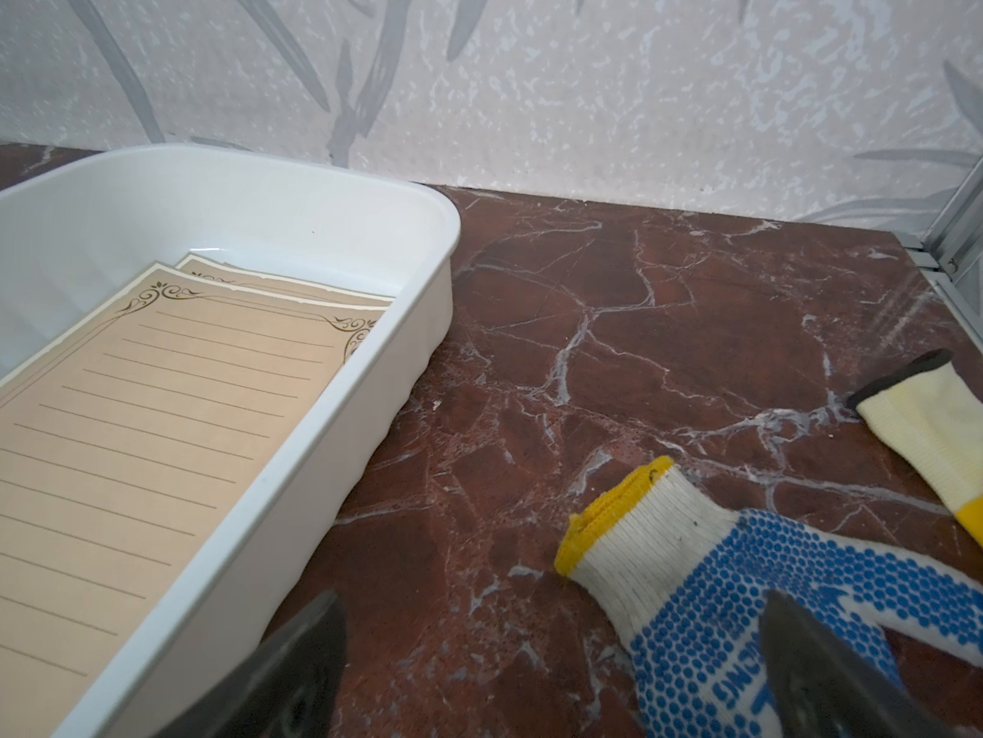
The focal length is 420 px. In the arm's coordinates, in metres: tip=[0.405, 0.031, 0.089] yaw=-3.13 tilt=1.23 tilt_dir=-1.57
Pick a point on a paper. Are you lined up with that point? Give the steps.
Paper: at (128, 434)
Where the gripper would land if lowered straight down: (546, 681)
Gap right in the picture ≈ -0.210 m
Gap up in the picture ≈ 0.091 m
Picture right, in the arm's axes = (cos(yaw), sin(yaw)) = (cos(-3.13), sin(-3.13)) = (-1.000, -0.012)
Picture up, in the arm's axes = (-sin(yaw), cos(yaw)) = (0.012, -1.000)
Move = gap right × picture right + gap up × picture up = -0.210 × (-1.000, -0.012) + 0.091 × (0.012, -1.000) = (0.211, -0.088) m
New position = tip + move = (0.405, 0.031) + (0.211, -0.088) = (0.616, -0.057) m
Distance to move = √(0.211² + (-0.088)²) = 0.229 m
Lined up (within 0.02 m)? 0.229 ≥ 0.02, so no
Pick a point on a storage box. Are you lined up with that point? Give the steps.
Storage box: at (128, 208)
Where the gripper would land if lowered straight down: (546, 681)
Gap right in the picture ≈ -0.256 m
Gap up in the picture ≈ 0.208 m
Picture right, in the arm's axes = (cos(yaw), sin(yaw)) = (cos(-3.13), sin(-3.13)) = (-1.000, -0.012)
Picture up, in the arm's axes = (-sin(yaw), cos(yaw)) = (0.012, -1.000)
Move = gap right × picture right + gap up × picture up = -0.256 × (-1.000, -0.012) + 0.208 × (0.012, -1.000) = (0.258, -0.205) m
New position = tip + move = (0.405, 0.031) + (0.258, -0.205) = (0.663, -0.174) m
Distance to move = √(0.258² + (-0.205)²) = 0.330 m
Lined up (within 0.02 m)? 0.330 ≥ 0.02, so no
